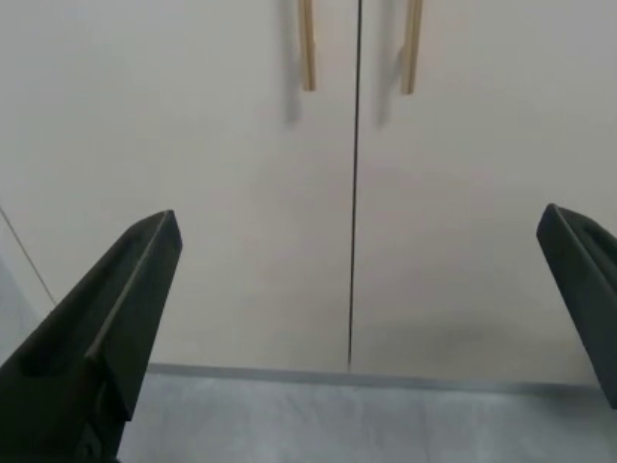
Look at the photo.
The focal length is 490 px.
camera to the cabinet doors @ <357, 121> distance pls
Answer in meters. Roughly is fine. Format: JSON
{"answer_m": 0.43}
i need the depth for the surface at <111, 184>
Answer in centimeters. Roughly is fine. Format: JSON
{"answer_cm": 49}
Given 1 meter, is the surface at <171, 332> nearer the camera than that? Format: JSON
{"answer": true}
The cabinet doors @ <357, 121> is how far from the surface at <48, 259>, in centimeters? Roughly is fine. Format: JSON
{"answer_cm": 39}
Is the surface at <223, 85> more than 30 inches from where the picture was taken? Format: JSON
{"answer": false}
